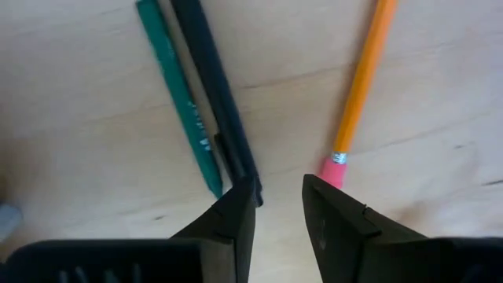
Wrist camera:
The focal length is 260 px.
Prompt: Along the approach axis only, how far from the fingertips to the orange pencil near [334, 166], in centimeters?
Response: 1.8 centimeters.

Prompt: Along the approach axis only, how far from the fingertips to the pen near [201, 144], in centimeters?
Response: 0.6 centimeters.

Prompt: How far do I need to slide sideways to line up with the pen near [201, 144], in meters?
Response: Left 0.032 meters.

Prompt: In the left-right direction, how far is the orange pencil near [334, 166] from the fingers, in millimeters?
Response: Right 30 millimeters.

